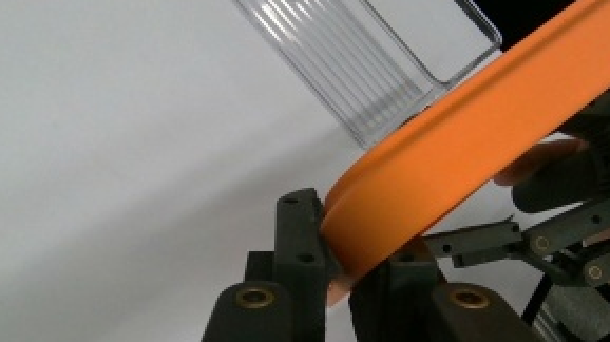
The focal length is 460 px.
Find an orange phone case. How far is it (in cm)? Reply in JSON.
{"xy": [427, 167], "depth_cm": 8.1}
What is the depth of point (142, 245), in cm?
22.0
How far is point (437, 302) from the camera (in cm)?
7.4
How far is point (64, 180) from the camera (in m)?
0.22
